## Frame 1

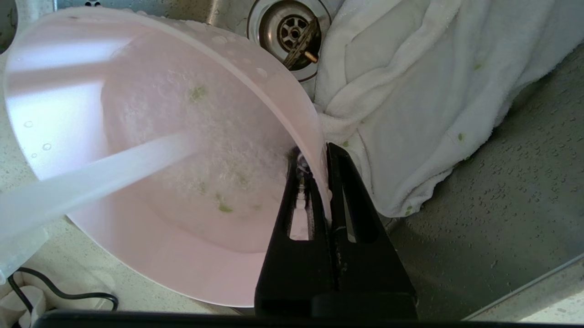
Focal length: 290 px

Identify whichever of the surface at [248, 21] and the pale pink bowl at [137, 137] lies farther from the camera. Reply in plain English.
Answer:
That's the surface at [248, 21].
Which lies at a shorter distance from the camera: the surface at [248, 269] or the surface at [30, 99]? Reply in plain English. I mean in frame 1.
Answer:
Looks like the surface at [30, 99].
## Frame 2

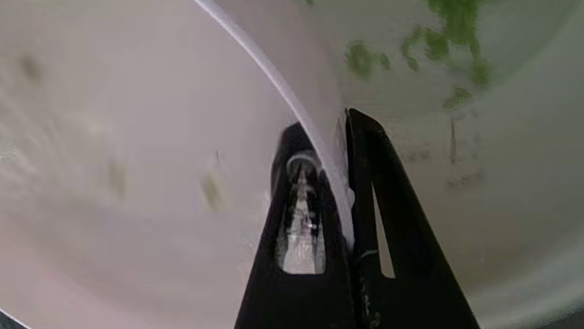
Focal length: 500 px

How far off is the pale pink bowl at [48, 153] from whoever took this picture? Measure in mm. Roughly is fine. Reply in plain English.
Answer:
It's 181 mm away.
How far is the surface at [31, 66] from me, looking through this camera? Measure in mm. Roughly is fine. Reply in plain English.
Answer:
164 mm, roughly.
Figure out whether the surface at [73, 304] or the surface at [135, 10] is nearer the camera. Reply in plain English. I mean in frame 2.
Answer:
The surface at [135, 10] is closest.
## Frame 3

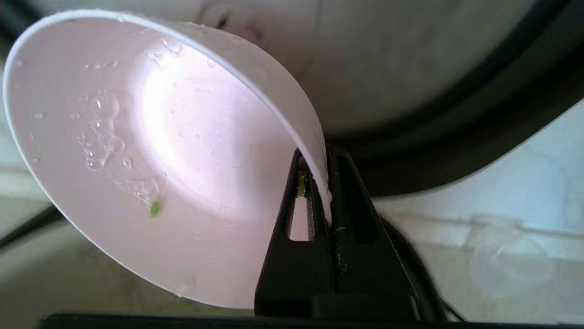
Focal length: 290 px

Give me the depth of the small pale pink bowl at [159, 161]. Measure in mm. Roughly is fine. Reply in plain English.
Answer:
About 199 mm.
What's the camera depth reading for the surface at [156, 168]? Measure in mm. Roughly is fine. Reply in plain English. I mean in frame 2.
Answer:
Depth: 184 mm.
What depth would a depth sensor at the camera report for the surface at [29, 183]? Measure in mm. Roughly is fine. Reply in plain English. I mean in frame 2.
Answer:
Maybe 182 mm.
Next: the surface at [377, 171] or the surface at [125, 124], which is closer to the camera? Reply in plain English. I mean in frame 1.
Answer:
Looks like the surface at [125, 124].
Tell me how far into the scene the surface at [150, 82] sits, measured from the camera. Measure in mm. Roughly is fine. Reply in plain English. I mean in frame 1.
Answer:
Estimated at 156 mm.
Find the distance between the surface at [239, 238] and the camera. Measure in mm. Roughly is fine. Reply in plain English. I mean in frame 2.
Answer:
180 mm, roughly.
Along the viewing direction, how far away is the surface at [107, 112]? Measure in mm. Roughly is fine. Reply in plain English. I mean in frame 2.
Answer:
Depth: 178 mm.
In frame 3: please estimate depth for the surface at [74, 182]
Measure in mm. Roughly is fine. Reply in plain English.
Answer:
The depth is 170 mm.
